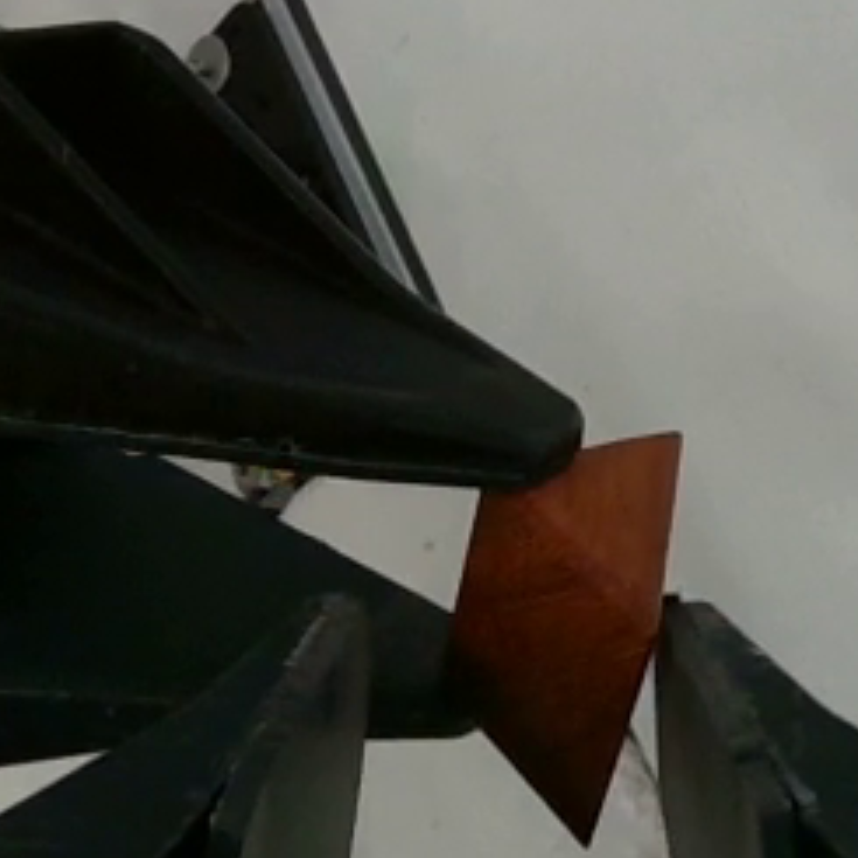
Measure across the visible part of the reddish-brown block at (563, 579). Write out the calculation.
Physical size ~ 3.7 cm
Opposite edges: (530, 783), (586, 448)
Size in the image = sqrt((586 - 530)**2 + (783 - 448)**2) = 340 px
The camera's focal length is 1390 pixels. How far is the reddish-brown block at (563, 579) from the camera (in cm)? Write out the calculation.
Distance = focal length * physical size / size in the image = 1390 * 3.7 / 340 = 15.1 cm
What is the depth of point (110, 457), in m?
0.191
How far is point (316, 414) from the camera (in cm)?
13.9
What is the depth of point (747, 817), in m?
0.084
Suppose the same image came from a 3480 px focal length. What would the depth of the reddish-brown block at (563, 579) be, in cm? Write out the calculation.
Distance = focal length * physical size / size in the image = 3480 * 3.7 / 340 = 37.9 cm
